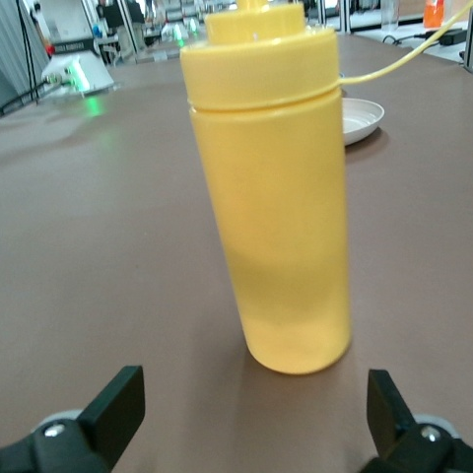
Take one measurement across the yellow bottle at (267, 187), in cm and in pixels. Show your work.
Physical span ≈ 5.9 cm
Edges: (209, 192), (345, 181)
Span in the image = √((345 - 209)² + (192 - 181)²) = 136 px
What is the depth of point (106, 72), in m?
1.175
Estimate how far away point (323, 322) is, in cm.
19.4
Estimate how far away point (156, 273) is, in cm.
31.1
